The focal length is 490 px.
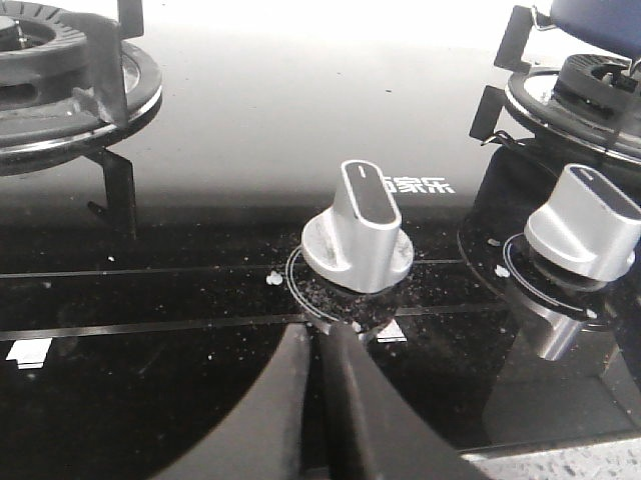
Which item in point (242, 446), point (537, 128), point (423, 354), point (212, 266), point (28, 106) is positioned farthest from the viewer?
point (537, 128)

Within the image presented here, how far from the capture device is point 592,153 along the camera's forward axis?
32.5cm

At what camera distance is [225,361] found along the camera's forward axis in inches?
6.17

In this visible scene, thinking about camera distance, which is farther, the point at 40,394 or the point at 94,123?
the point at 94,123

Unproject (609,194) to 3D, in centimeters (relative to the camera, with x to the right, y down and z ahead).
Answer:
(11.3, -1.0, 19.6)

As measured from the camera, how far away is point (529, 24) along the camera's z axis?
0.400 meters

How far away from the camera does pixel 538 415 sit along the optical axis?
0.155m

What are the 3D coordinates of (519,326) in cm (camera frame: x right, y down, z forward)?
(7.5, 4.0, 18.7)

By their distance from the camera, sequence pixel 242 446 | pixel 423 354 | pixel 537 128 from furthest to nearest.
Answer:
pixel 537 128, pixel 423 354, pixel 242 446

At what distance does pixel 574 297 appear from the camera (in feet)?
0.666

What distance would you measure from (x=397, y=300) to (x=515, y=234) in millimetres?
84

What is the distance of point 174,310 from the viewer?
172 millimetres

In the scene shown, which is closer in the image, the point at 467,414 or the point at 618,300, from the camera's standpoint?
the point at 467,414

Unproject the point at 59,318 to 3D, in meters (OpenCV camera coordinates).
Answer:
(-0.085, 0.032, 0.163)

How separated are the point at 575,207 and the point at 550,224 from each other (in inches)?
0.51

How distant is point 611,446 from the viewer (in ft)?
0.491

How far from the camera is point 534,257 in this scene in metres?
0.219

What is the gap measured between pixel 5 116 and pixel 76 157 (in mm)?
41

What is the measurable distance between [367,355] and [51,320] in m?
0.120

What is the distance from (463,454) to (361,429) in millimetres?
89

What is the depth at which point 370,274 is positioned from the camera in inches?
6.81

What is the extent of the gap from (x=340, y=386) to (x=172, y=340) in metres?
0.093

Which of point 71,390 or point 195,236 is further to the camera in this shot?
point 195,236
